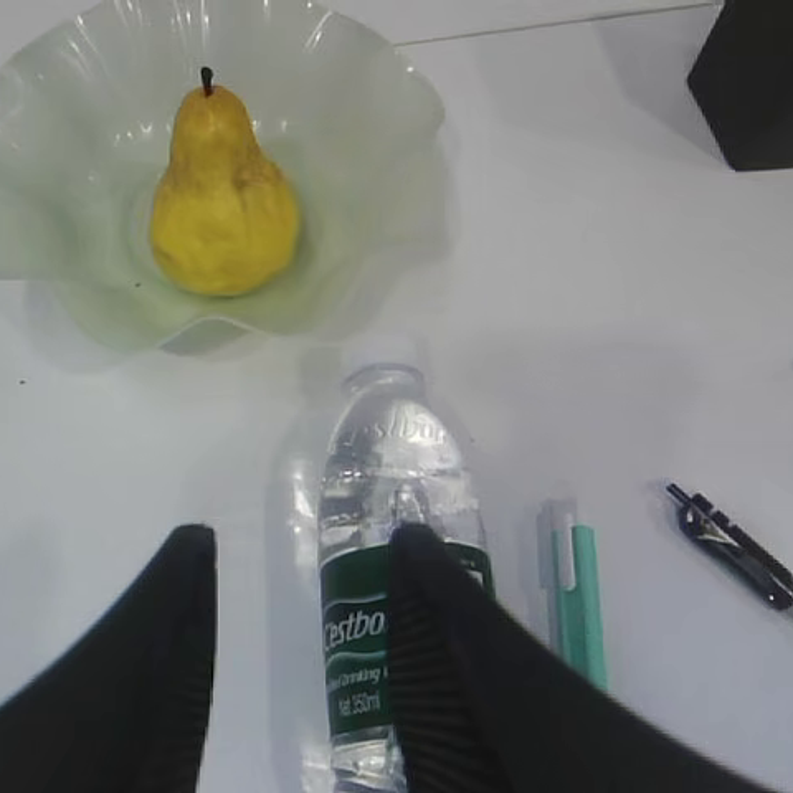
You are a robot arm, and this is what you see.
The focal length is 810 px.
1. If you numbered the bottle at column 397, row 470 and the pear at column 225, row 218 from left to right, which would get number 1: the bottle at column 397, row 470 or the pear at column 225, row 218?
the pear
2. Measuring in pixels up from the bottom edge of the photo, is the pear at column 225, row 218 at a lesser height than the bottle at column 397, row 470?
no
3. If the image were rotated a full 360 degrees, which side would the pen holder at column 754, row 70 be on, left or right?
right
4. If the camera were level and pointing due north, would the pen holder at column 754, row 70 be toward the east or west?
east
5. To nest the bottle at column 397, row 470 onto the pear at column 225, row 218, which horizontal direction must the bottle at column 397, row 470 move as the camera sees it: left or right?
left
